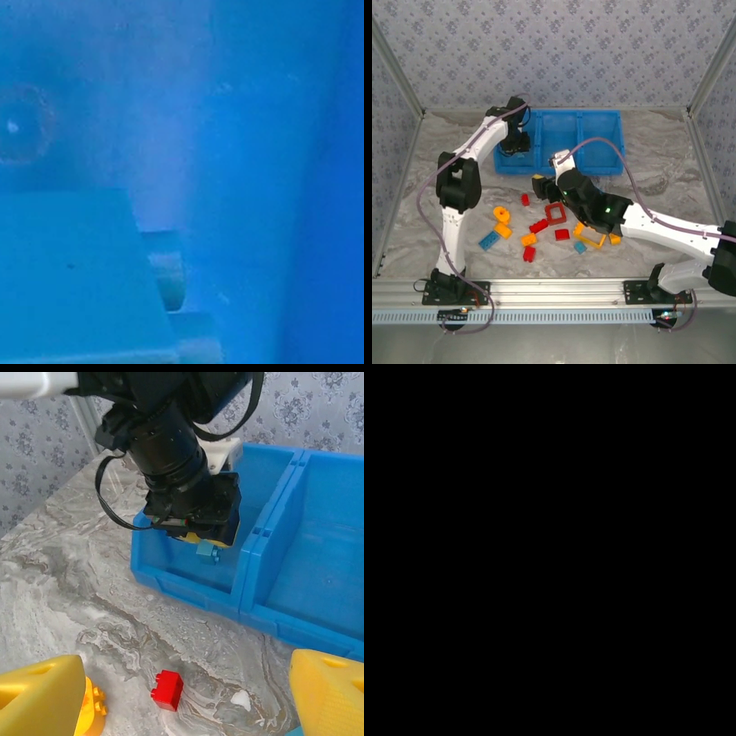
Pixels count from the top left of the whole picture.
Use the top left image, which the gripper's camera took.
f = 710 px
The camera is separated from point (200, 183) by 15.2 cm.
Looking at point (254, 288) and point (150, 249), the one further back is point (254, 288).
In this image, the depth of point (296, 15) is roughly 15.0 cm.
